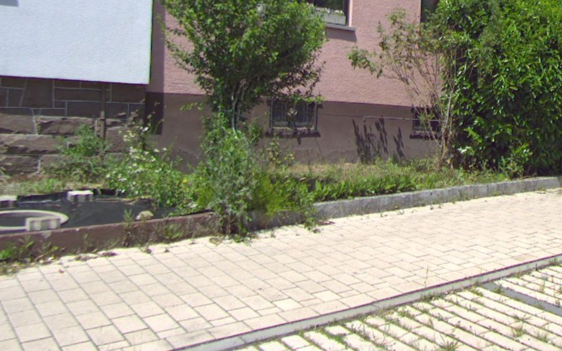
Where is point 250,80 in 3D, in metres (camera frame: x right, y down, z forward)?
(-0.32, -0.96, 6.61)

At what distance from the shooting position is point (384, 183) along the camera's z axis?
7.06 metres

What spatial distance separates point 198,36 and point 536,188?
16.6ft

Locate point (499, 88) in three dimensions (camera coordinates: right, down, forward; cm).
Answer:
(310, -115, 839)

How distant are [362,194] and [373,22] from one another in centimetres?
419

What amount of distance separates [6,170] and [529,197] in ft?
20.9

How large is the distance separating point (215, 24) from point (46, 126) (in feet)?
9.09

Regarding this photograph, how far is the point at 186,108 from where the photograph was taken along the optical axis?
8.70 m

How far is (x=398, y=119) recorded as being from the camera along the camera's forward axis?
419 inches

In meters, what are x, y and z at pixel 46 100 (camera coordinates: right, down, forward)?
(-2.75, -0.88, 7.82)

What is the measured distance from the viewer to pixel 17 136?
770 centimetres

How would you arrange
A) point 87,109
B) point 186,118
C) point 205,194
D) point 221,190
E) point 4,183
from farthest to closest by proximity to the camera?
point 186,118, point 87,109, point 4,183, point 205,194, point 221,190

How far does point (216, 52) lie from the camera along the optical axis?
21.1 feet

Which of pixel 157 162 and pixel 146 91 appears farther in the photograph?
pixel 146 91

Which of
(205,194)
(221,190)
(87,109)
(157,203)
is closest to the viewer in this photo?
(221,190)

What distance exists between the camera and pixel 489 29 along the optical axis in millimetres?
8388

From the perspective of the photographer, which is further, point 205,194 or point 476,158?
point 476,158

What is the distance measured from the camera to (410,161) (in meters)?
9.72

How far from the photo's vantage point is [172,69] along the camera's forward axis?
8.52 metres

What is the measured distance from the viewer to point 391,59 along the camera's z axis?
9.32m

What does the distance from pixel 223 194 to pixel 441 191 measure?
9.61 feet

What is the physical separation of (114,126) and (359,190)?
3311 millimetres

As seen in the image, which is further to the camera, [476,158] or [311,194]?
[476,158]
